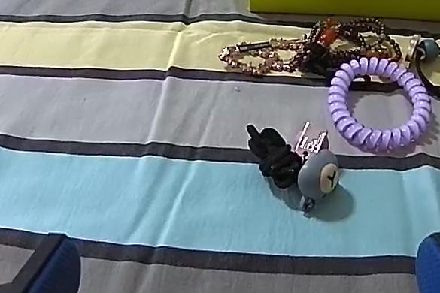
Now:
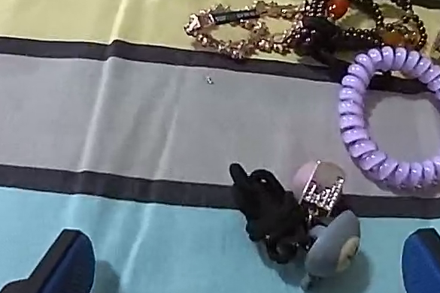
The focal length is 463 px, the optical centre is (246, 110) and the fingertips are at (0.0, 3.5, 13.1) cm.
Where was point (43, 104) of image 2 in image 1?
[120, 107]
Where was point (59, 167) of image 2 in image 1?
[133, 142]
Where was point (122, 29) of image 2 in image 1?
[175, 60]
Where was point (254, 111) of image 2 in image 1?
[269, 106]
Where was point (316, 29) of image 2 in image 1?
[310, 50]
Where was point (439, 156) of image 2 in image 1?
[405, 125]
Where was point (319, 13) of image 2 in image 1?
[313, 40]
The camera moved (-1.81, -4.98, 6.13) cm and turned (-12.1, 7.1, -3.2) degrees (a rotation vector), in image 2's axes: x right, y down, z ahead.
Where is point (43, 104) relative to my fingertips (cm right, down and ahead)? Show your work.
In image 1: (120, 107)
Lens distortion: noticeable, but triangulation still works here
With the camera's turn undone = (120, 107) rotated by (12.1, -7.1, 3.2) degrees = (55, -4)
Parallax in y = -4 - 104 = -108 px
Pixels from centre = -4 - 110 = -114 px
Depth = (focal length * move down - pixels from centre * move ahead) / parallax = (463 * (-4.98) - (-114) * 6.13) / (-108) = (-2305.74 - (-698.82)) / (-108) = -1606.92 / (-108) = 14.9 cm
Right of the camera: about -7.0 cm
Down from the camera: about -0.2 cm
Offset = (right, down, depth) - fingertips = (-7.0, -0.2, 14.9) - (0.0, 3.5, 13.1) = (-7.0, -3.7, 1.8) cm
Is that point where the fingertips would close? no
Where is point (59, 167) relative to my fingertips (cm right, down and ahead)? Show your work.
In image 1: (133, 142)
Lens distortion: noticeable, but triangulation still works here
With the camera's turn undone = (133, 142) rotated by (12.1, -7.1, 3.2) degrees = (70, 35)
Parallax in y = 35 - 167 = -132 px
Pixels from centre = 35 - 110 = -75 px
Depth = (focal length * move down - pixels from centre * move ahead) / parallax = (463 * (-4.98) - (-75) * 6.13) / (-132) = (-2305.74 - (-459.75)) / (-132) = -1845.99 / (-132) = 14.0 cm
Right of the camera: about -6.0 cm
Down from the camera: about 1.9 cm
Offset = (right, down, depth) - fingertips = (-6.0, 1.9, 14.0) - (0.0, 3.5, 13.1) = (-6.0, -1.6, 0.9) cm
Is that point where the fingertips would close? no
